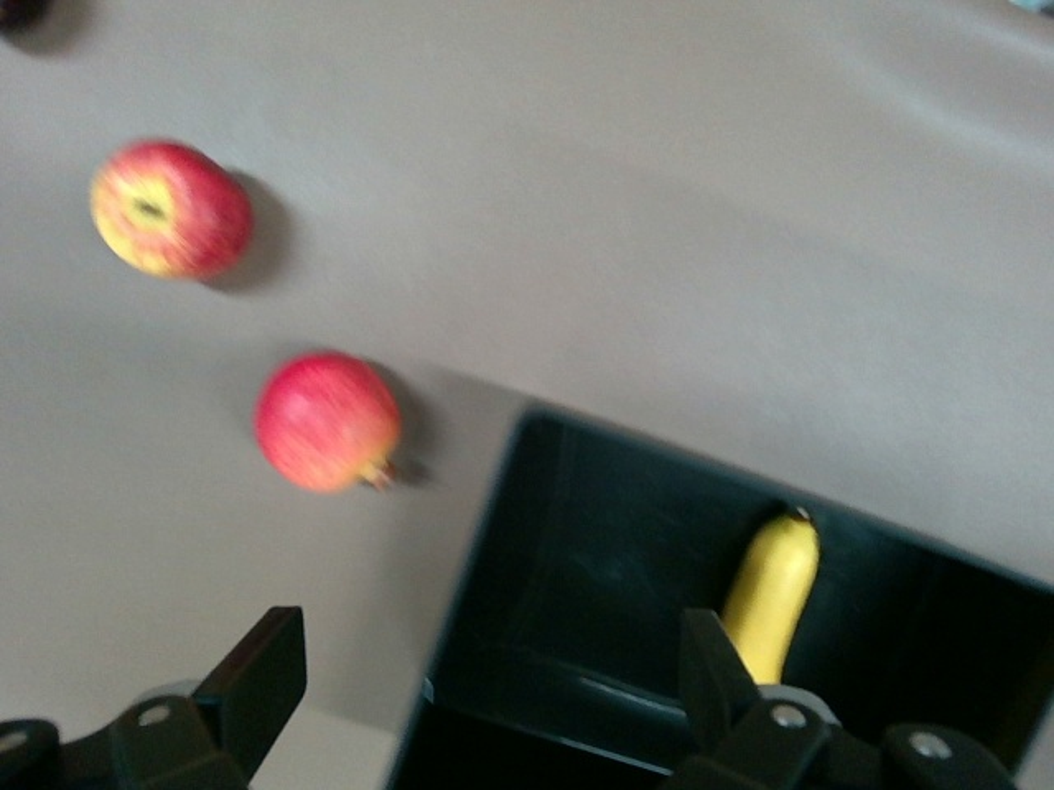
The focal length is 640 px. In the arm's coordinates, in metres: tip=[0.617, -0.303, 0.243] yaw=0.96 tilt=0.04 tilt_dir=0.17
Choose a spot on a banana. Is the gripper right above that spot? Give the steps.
Banana: pixel (766, 599)
Going straight down, the gripper lands at: (504, 453)
Error right in the picture ≈ 0.156 m
Error up in the picture ≈ -0.087 m
Picture right, in the arm's axes = (cos(yaw), sin(yaw)) = (cos(0.96), sin(0.96)) = (0.574, 0.819)
Picture up, in the arm's axes = (-sin(yaw), cos(yaw)) = (-0.819, 0.574)
Move = error right × picture right + error up × picture up = 0.156 × (0.574, 0.819) + (-0.087) × (-0.819, 0.574) = (0.161, 0.078) m
Goal = tip + move = (0.617, -0.303) + (0.161, 0.078) = (0.778, -0.225) m
Distance to move = √(0.161² + 0.078²) = 0.179 m
Lined up (within 0.02 m)? 0.179 ≥ 0.02, so no
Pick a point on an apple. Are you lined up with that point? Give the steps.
Apple: pixel (173, 214)
Going straight down, the gripper lands at: (504, 453)
Error right in the picture ≈ -0.164 m
Error up in the picture ≈ 0.142 m
Picture right, in the arm's axes = (cos(yaw), sin(yaw)) = (cos(0.96), sin(0.96)) = (0.574, 0.819)
Picture up, in the arm's axes = (-sin(yaw), cos(yaw)) = (-0.819, 0.574)
Move = error right × picture right + error up × picture up = -0.164 × (0.574, 0.819) + 0.142 × (-0.819, 0.574) = (-0.210, -0.053) m
Goal = tip + move = (0.617, -0.303) + (-0.210, -0.053) = (0.407, -0.356) m
Distance to move = √((-0.210)² + (-0.053)²) = 0.217 m
Lined up (within 0.02 m)? 0.217 ≥ 0.02, so no
